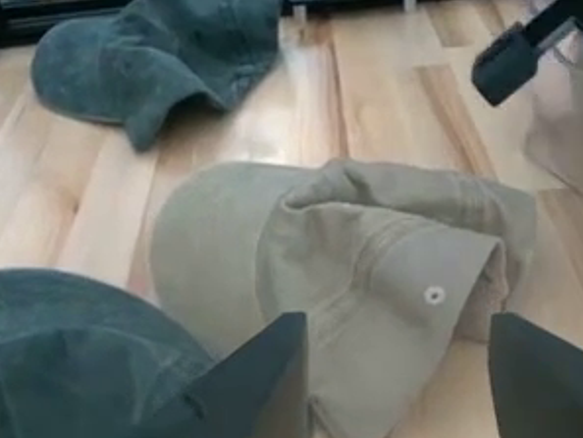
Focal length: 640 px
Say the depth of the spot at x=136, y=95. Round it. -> ~19 in
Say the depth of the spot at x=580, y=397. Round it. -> ~3 in
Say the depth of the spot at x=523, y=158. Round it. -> ~16 in
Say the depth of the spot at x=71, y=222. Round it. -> ~16 in
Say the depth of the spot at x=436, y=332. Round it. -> ~10 in
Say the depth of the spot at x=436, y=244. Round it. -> ~11 in
